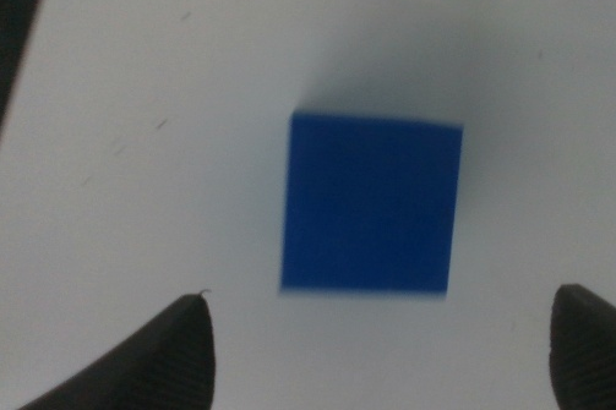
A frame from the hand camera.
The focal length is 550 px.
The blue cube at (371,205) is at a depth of 6.2 inches.
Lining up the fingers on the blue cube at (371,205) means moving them 0.1 inches left and 0.3 inches up.
